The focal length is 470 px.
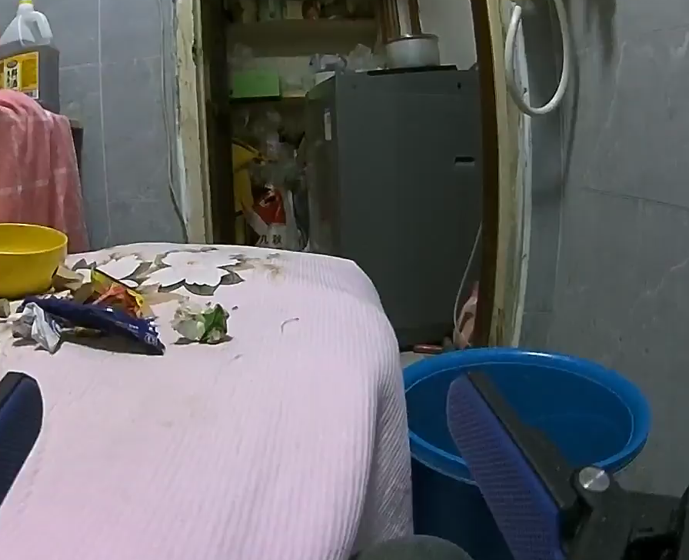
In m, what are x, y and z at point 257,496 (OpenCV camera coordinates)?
(-0.038, 0.107, 0.212)

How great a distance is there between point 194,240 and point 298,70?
4.822 ft

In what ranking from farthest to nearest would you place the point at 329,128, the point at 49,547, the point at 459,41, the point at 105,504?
the point at 459,41
the point at 329,128
the point at 105,504
the point at 49,547

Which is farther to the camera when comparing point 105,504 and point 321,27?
point 321,27

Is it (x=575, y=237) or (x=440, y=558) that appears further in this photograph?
(x=575, y=237)

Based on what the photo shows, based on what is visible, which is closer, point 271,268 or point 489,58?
point 271,268

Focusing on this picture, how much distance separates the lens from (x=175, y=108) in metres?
0.845

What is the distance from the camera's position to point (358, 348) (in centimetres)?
34.5

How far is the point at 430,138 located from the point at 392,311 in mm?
523

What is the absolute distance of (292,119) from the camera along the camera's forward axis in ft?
5.738

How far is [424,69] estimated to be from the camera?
4.171ft

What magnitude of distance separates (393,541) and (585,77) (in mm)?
954

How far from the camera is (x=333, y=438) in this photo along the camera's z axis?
0.260 m

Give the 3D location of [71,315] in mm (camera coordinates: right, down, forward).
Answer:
(-205, 30, 316)

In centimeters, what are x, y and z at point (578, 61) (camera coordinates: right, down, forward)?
(52.9, -44.1, 84.8)

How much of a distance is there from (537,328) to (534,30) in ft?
2.253

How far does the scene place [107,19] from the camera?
0.761m

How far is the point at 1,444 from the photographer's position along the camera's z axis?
0.072 meters

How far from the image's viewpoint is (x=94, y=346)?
32.1 cm

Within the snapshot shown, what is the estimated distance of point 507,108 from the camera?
3.173 feet

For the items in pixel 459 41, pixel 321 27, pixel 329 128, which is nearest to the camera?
pixel 329 128

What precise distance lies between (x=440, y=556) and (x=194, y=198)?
0.829 meters

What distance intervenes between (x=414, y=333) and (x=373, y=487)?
4.022 ft
